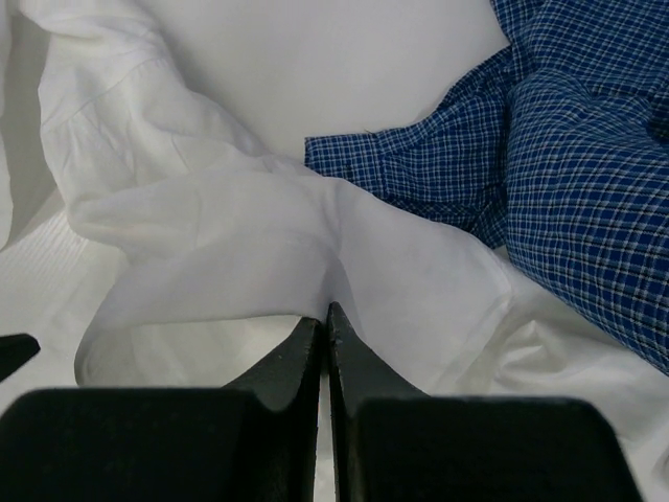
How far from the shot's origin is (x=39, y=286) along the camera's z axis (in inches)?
11.59

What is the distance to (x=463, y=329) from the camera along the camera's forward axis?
245mm

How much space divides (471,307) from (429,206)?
0.278 feet

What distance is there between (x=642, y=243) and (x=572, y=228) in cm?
3.2

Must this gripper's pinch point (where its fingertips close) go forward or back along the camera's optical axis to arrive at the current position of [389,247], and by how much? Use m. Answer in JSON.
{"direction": "forward", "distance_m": 0.082}

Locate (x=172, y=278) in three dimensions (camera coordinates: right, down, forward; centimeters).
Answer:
(-6.6, 1.0, 16.7)

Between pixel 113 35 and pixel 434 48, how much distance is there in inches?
8.76

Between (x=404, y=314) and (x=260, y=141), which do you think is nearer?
(x=404, y=314)

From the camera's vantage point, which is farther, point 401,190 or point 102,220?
point 401,190

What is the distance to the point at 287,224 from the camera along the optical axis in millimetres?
187

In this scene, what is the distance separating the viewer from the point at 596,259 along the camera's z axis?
0.155 metres

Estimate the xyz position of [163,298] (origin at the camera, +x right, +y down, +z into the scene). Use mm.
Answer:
(-68, 18, 164)

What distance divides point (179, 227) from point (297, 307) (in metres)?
0.100

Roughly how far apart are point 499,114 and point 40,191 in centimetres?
33.6

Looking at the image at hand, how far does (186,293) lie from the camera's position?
0.534 feet

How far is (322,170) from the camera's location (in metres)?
0.295

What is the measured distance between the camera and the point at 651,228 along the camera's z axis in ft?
0.453

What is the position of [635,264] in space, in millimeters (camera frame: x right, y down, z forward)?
(104, 3, 140)

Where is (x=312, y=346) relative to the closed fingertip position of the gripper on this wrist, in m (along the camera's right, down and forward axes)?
(-0.002, 0.003, -0.046)

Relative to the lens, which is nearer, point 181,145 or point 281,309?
point 281,309

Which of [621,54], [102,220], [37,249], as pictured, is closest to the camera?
[102,220]

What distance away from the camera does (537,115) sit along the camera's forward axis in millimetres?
221

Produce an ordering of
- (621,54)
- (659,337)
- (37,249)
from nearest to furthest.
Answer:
(659,337) → (621,54) → (37,249)

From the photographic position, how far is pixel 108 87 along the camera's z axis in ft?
0.810

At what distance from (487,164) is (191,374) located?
0.257 meters

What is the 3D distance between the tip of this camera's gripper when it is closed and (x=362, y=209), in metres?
0.094

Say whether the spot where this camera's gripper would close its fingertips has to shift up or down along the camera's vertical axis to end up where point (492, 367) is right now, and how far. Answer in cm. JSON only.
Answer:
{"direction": "down", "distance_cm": 5.3}
